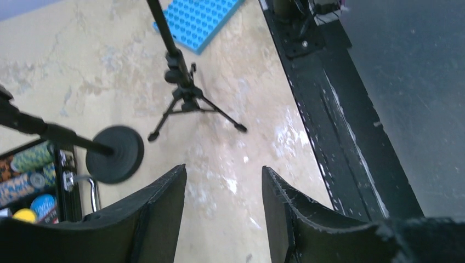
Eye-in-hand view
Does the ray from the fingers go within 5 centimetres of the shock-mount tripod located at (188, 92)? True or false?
False.
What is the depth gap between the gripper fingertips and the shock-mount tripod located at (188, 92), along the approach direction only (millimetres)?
157
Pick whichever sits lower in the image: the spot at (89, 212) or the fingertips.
The spot at (89, 212).
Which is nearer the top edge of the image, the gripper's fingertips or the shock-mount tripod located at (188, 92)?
The shock-mount tripod located at (188, 92).
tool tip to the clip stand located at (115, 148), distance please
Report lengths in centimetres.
34.4
